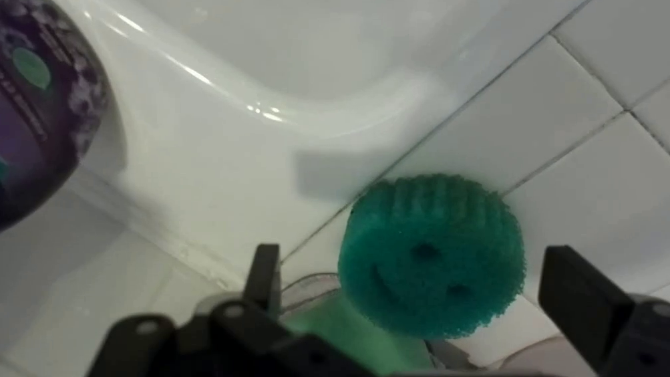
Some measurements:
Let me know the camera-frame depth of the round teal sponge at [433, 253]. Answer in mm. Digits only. 252
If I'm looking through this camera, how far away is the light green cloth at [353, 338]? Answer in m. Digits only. 0.317
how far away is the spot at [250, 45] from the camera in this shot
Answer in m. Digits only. 0.251
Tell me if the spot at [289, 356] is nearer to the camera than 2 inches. no
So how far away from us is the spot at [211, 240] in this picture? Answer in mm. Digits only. 324
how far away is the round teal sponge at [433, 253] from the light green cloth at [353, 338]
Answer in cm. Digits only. 10.0
